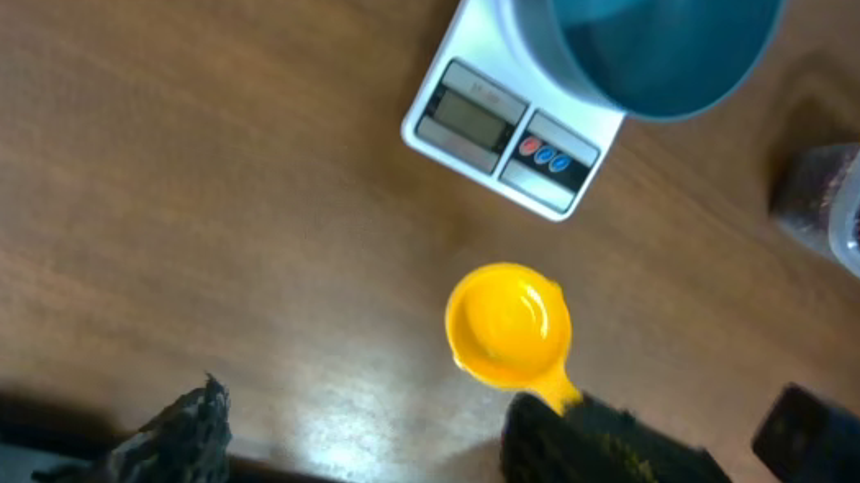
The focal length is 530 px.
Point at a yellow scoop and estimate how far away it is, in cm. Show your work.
Position in the image: (506, 306)
Endpoints: (452, 349), (571, 332)
Size in the image = √((571 - 452)² + (349 - 332)²) = 120 px
Physical size ≈ 6.3 cm
Depth = focal length · physical size / size in the image = 530 · 6.3 / 120 = 27.8 cm
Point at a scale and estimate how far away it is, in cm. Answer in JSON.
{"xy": [495, 121], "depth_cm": 36.5}
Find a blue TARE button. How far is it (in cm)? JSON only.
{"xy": [561, 162], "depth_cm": 38.9}
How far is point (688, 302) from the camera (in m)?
0.49
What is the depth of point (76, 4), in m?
0.29
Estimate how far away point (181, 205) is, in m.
0.33
